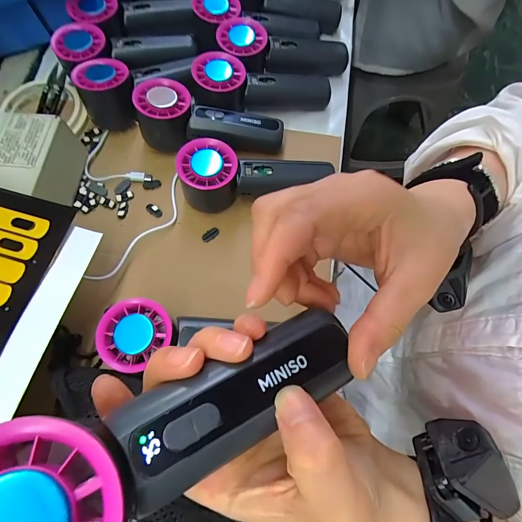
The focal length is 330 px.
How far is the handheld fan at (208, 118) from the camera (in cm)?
36.6
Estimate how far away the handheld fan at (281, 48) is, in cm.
40.6
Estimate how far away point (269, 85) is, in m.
0.372
